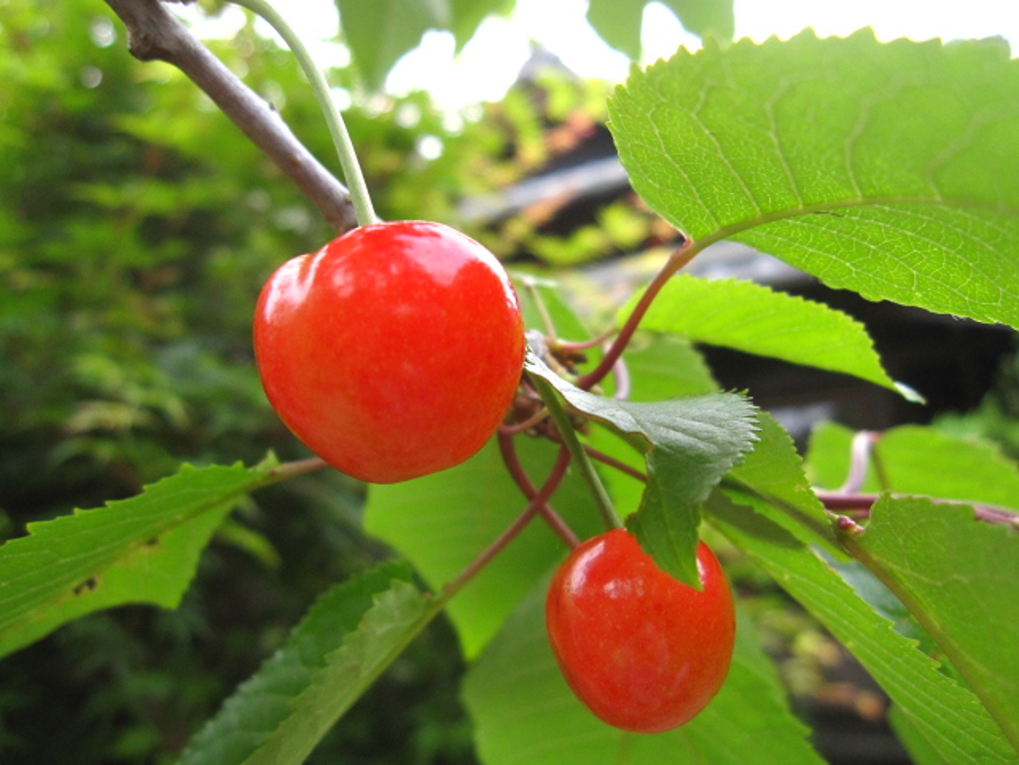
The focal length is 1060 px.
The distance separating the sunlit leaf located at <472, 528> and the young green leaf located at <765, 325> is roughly 5.9 cm.
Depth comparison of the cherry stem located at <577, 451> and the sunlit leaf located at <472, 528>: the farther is the sunlit leaf.
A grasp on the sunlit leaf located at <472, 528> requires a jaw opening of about 3.6 cm.
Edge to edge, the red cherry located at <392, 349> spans 2.2 cm.
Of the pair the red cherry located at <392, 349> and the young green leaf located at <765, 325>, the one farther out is the young green leaf.
